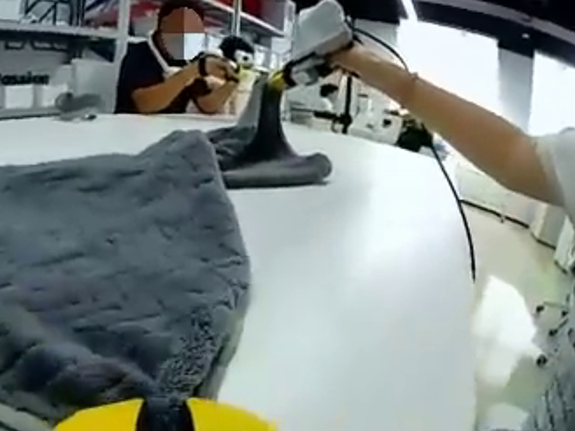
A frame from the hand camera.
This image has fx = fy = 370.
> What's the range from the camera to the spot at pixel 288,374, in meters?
0.158 m
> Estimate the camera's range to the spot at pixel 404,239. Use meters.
0.385 m
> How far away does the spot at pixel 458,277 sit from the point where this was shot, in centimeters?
31.2 cm
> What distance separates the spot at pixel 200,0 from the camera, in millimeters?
3098 mm
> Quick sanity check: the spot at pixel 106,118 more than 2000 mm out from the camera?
nope
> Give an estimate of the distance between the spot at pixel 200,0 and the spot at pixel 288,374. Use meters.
3.715 m
